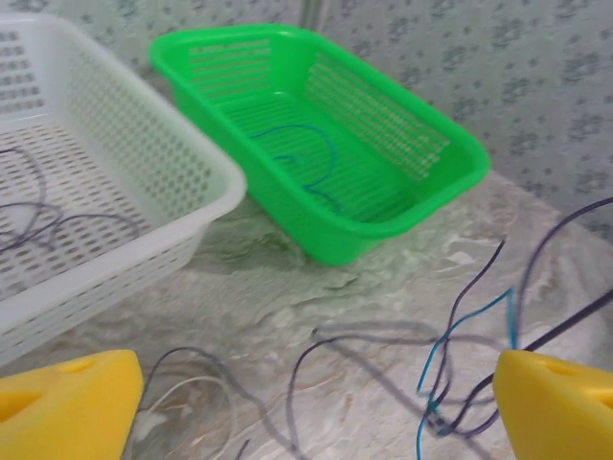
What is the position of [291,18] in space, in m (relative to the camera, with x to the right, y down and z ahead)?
(-0.039, -0.424, 0.746)

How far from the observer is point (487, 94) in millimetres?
625

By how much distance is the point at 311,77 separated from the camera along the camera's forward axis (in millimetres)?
572

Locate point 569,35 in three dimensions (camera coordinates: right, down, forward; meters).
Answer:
(0.363, -0.274, 0.522)

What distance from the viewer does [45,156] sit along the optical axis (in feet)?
1.30

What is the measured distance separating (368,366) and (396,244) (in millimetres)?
158

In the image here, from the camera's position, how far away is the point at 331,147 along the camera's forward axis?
20.91 inches

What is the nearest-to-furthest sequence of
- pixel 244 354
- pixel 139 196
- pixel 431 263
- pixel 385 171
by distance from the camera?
pixel 244 354, pixel 139 196, pixel 431 263, pixel 385 171

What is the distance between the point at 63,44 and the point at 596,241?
0.72m

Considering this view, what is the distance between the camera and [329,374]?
0.31m

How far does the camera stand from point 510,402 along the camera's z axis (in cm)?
8.8

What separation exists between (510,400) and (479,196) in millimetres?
504

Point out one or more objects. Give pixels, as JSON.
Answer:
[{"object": "blue strand", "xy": [332, 158]}]

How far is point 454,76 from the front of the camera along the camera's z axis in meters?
0.65

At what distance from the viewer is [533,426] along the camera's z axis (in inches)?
3.12

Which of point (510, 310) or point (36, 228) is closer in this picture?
point (36, 228)

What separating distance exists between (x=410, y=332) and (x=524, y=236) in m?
0.26

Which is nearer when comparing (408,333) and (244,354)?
(244,354)
